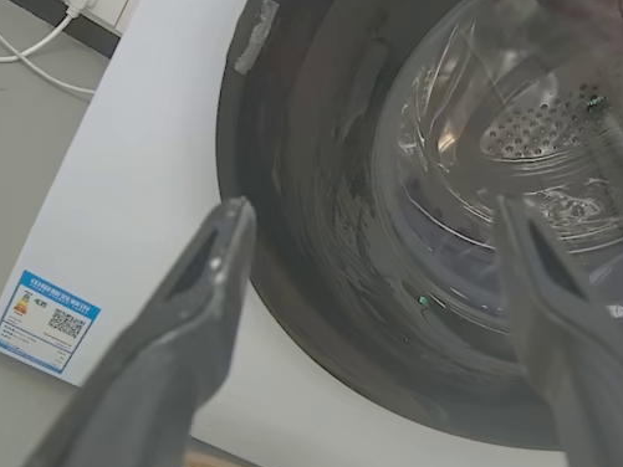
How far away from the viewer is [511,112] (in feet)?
1.417

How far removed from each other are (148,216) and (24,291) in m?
0.159

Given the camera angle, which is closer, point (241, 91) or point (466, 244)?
point (241, 91)

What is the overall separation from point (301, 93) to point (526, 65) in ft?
0.527

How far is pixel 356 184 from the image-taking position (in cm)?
43.1

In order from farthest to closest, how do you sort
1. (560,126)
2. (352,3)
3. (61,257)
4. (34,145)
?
(34,145)
(61,257)
(560,126)
(352,3)

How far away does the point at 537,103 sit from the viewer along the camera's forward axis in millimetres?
425

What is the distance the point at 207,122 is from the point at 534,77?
23.1 cm

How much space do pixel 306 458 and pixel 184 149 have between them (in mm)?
373

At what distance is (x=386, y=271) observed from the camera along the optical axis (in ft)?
1.529

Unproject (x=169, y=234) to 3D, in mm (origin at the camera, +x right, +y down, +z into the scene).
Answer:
(-109, -1, 494)

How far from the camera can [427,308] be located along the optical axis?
1.574ft

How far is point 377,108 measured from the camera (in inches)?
15.62

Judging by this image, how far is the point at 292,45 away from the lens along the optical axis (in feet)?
1.161

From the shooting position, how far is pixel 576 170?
455mm

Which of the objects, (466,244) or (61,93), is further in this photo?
(61,93)

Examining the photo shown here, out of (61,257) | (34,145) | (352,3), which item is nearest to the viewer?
(352,3)

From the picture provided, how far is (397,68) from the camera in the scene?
1.239ft

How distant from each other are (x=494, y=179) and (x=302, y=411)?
11.63 inches

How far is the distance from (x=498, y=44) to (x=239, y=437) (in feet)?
1.533

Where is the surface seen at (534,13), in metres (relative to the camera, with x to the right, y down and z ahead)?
(0.144, -0.143, 0.372)

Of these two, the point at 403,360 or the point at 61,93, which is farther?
the point at 61,93

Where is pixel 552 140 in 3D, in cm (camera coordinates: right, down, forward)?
(18.3, -7.0, 44.3)
